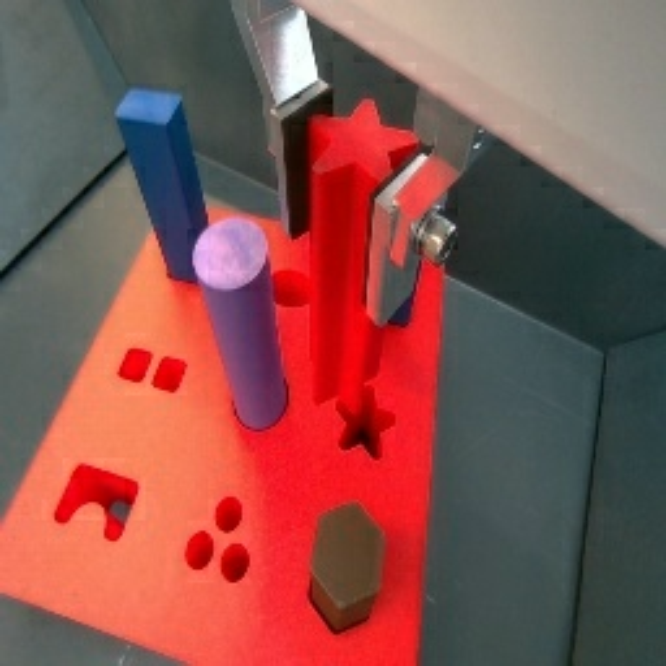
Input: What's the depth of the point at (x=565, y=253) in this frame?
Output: 31.0 centimetres
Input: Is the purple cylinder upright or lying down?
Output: upright
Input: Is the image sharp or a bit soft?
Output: a bit soft
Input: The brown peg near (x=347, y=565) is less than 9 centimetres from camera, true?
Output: No
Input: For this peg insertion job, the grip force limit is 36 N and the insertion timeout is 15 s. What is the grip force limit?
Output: 36 N
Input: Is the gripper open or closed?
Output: closed on an object
